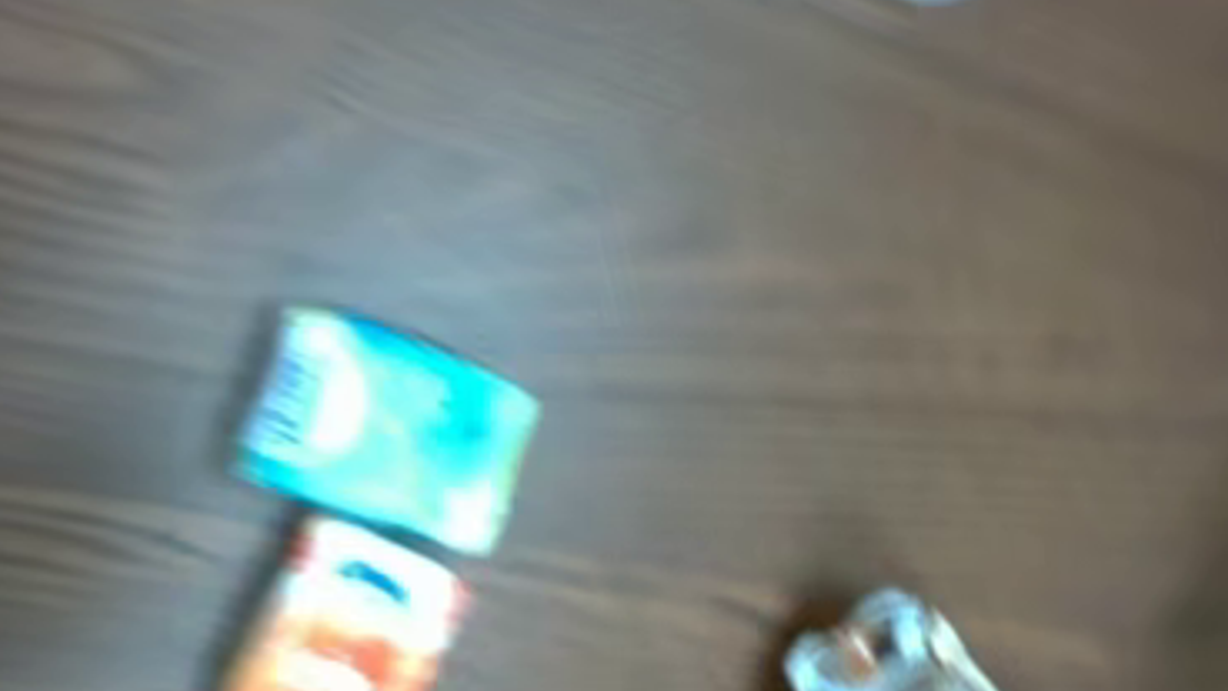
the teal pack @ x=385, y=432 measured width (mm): 53
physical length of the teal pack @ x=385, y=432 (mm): 75
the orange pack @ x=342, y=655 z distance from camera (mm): 312
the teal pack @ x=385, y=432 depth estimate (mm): 307
